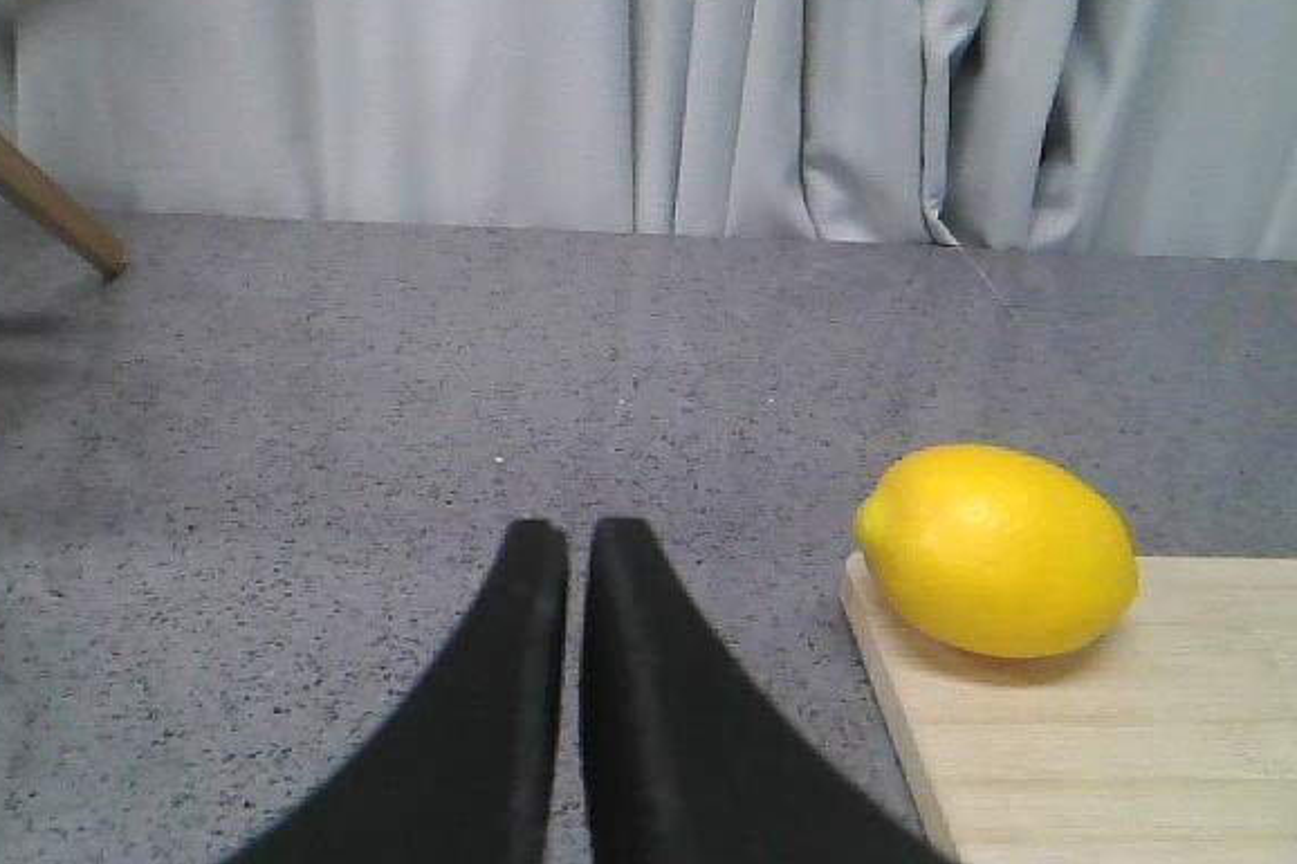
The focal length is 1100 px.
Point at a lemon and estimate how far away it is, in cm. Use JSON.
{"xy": [995, 550], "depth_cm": 32.5}
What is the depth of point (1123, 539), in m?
0.340
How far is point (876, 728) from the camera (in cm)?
35.4
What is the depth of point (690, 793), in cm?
6.6
